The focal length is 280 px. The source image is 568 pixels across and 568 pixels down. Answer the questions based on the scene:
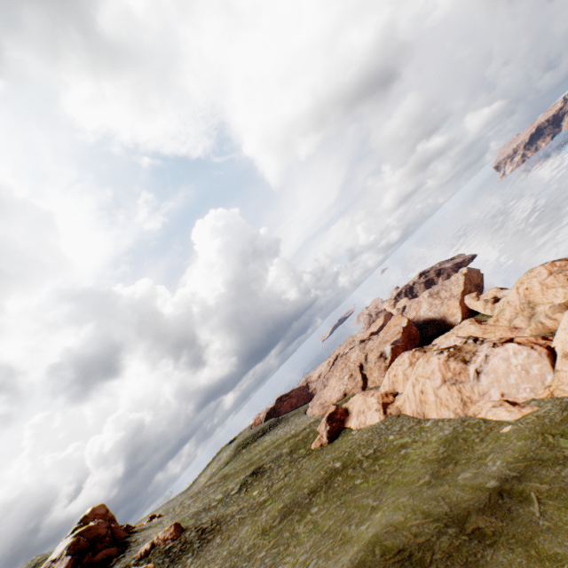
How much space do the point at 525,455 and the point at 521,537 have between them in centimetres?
698

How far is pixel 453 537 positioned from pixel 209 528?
1288 inches

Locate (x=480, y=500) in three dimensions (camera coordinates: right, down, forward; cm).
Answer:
(1072, 1178, 1548)

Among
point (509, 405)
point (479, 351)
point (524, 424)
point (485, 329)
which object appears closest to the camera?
point (524, 424)

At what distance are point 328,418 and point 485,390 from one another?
3031 cm

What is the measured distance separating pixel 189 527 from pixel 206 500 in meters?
14.3

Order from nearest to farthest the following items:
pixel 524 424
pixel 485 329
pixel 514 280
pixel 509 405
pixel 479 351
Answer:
pixel 524 424
pixel 509 405
pixel 479 351
pixel 485 329
pixel 514 280

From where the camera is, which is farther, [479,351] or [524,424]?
[479,351]

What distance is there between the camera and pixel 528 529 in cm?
1275

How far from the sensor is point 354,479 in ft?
94.6

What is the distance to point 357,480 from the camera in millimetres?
28406

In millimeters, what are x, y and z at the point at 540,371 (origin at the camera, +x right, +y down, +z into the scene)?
(22736, 7763, 25219)

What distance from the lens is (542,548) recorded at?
11680 mm

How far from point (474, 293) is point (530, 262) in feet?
54.0

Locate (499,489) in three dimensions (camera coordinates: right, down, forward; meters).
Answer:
(11.83, 11.30, 15.62)

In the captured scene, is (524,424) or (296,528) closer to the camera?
(524,424)

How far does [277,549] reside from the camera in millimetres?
24344

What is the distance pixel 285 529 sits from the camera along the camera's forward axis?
27031 mm

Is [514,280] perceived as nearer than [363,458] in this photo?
No

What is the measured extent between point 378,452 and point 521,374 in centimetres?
1644

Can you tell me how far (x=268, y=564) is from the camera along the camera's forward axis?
22750mm

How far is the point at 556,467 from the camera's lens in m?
15.5

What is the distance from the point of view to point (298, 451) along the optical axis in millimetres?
50156
